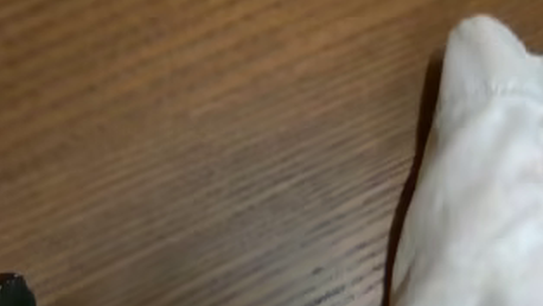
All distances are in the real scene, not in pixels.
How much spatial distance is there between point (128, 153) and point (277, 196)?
0.151 feet

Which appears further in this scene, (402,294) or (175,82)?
(175,82)

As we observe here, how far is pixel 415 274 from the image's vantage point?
5.63 inches

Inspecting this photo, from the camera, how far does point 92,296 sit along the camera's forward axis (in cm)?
15.4

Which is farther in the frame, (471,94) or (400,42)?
(400,42)

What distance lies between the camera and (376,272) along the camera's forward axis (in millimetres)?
158

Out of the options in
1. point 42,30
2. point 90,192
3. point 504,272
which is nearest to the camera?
point 504,272

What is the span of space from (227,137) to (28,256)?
63 millimetres

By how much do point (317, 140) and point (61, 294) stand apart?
0.271 ft

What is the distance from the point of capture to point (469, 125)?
0.490ft

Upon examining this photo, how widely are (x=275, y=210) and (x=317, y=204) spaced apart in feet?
0.040

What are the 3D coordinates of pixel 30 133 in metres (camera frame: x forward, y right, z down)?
(0.172, -0.072, -0.006)

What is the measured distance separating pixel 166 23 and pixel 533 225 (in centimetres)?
12.8

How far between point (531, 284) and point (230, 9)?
0.410ft

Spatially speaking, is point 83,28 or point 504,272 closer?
point 504,272

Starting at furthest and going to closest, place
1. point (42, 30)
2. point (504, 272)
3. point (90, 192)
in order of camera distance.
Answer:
point (42, 30), point (90, 192), point (504, 272)

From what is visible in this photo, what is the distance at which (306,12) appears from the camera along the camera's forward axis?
0.191 meters

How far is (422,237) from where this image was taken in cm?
14.5

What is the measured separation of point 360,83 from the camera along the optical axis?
0.181 m

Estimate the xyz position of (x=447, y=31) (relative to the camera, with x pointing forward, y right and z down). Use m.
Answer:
(0.190, 0.061, -0.042)

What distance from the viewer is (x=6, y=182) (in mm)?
166

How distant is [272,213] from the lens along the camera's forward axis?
0.164m

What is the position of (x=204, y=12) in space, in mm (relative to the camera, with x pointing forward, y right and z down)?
(190, -22, -48)
